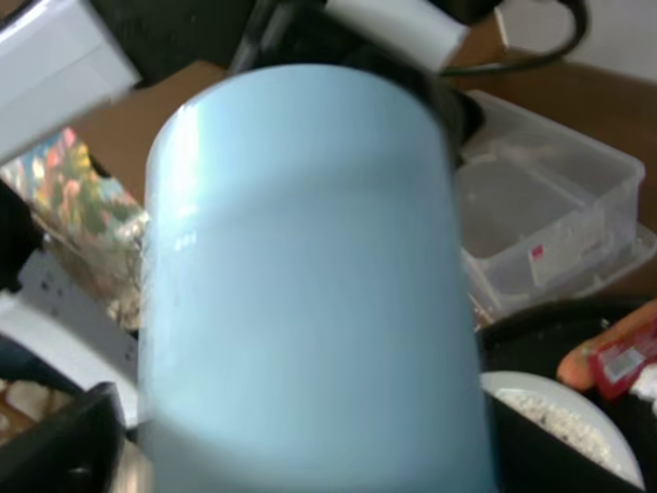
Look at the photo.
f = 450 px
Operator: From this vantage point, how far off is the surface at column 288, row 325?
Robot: 0.069 meters
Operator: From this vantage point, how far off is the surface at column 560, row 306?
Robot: 0.492 meters
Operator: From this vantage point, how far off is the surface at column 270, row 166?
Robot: 0.079 meters
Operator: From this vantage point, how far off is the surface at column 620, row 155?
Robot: 0.479 meters
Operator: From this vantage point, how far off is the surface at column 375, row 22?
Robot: 0.153 meters
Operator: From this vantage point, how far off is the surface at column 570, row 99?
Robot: 0.754 meters
